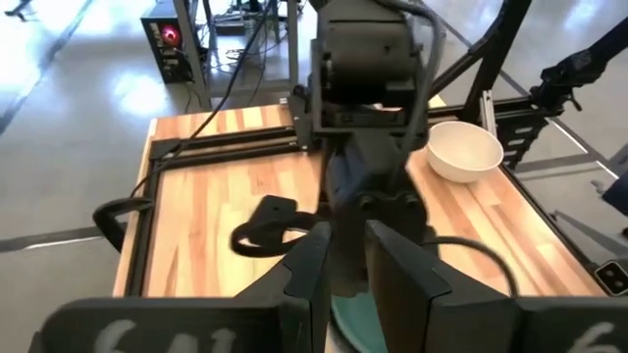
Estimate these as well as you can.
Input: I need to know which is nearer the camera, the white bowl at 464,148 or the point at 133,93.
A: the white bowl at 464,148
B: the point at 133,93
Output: A
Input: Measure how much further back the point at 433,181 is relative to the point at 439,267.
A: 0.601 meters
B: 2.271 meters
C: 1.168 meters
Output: A
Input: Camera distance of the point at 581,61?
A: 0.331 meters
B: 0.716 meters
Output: B
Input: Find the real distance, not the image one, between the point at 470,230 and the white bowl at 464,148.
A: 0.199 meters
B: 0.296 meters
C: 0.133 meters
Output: A
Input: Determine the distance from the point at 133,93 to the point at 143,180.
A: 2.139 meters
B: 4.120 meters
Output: A
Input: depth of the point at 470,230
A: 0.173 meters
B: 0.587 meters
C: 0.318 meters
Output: B
